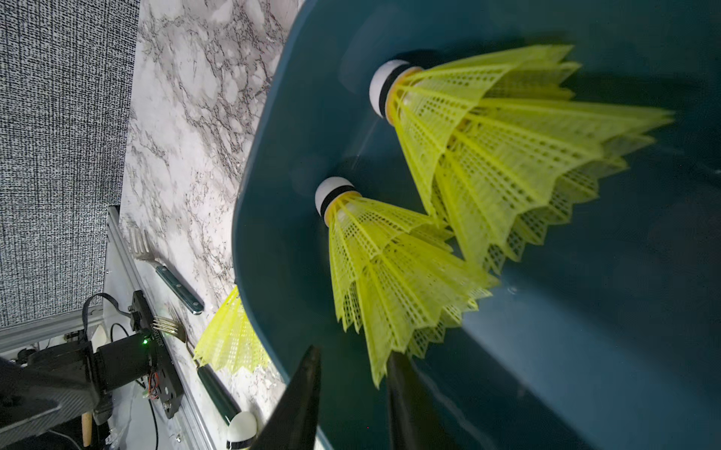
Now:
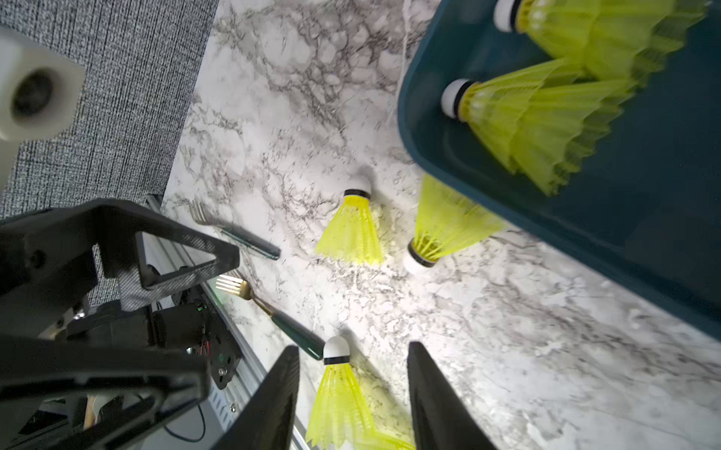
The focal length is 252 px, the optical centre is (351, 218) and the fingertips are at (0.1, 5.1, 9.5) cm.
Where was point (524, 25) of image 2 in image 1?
[394, 120]
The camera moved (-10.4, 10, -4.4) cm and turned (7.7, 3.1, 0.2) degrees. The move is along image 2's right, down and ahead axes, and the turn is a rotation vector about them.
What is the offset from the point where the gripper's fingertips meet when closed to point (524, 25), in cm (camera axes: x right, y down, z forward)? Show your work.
Match in image 1: (394, 120)
Lens distortion: small
Without the rotation = (394, 120) rotated by (-7.7, -3.1, -0.2) degrees = (378, 158)
Disparity in x = 378 - 524 = -146 px
Pixels from centre = 378 - 351 = 27 px
Depth = (focal length · move right - pixels from centre · move ahead) / disparity = (252 · (-10.4) - 27 · (-4.4)) / (-146) = (-2620.8 - (-118.8)) / (-146) = -2502 / (-146) = 17.1 cm
Right of the camera ≈ 11.8 cm
Down from the camera ≈ -12.3 cm
From the fingertips = (right, down, depth) - fingertips = (11.8, -12.3, 17.1) - (0.1, 5.1, 9.5) = (11.7, -17.4, 7.6) cm
Between the fingers? no
